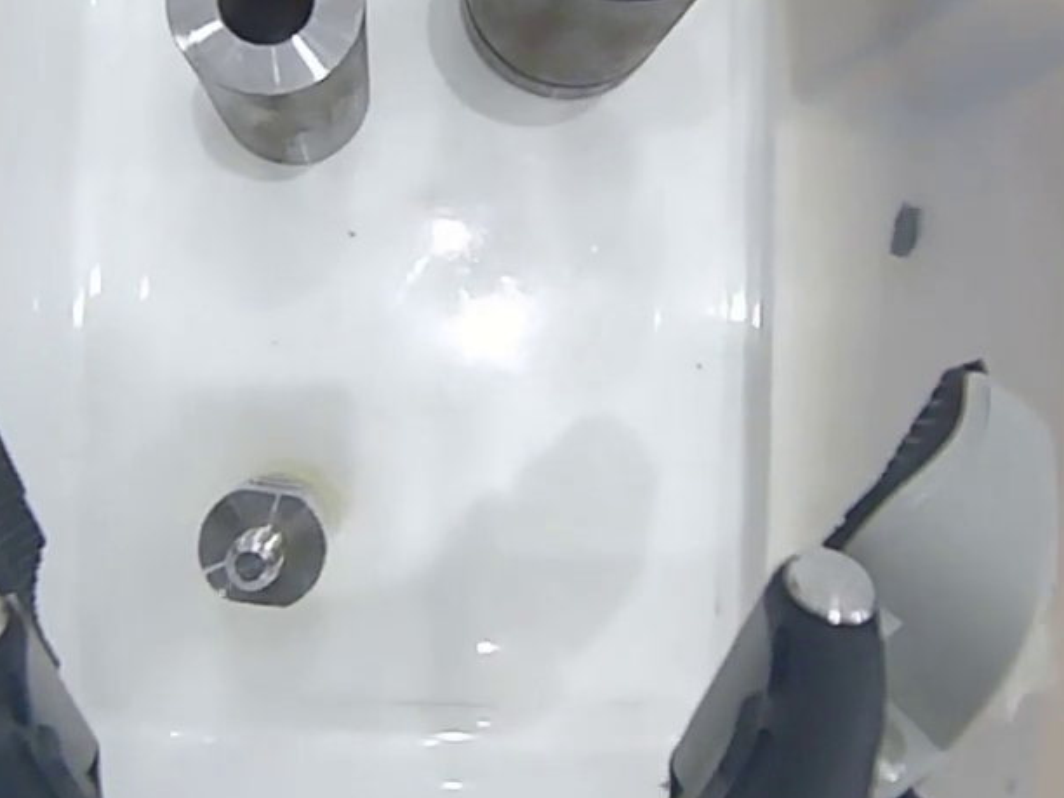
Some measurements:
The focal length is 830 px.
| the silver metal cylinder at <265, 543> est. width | 2.4cm |
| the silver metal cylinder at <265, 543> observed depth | 15.4cm |
